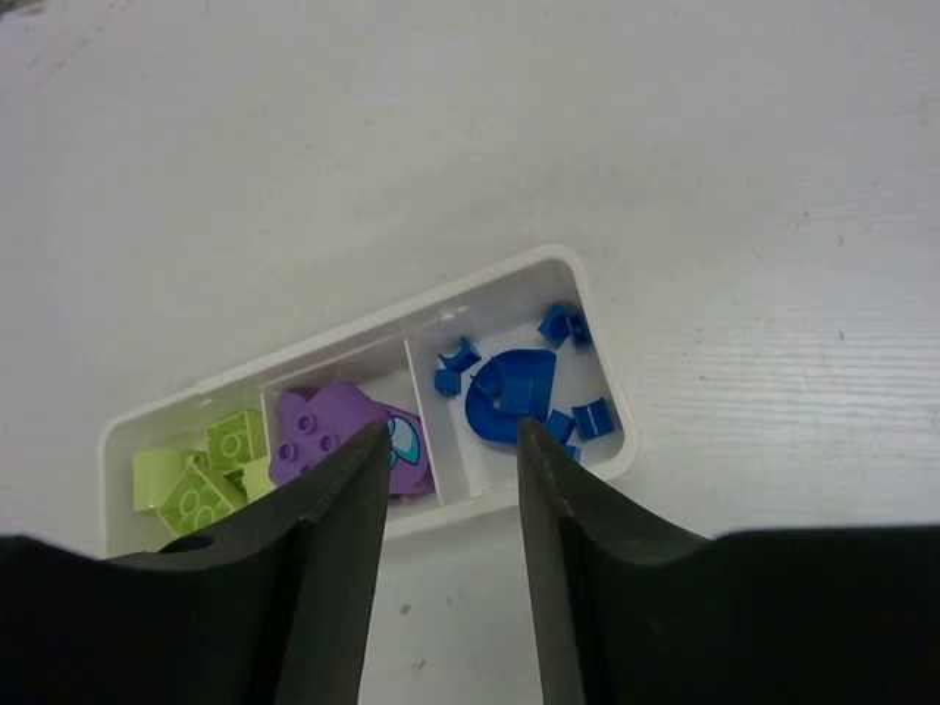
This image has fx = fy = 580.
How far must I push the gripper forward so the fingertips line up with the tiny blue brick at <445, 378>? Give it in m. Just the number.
0.097
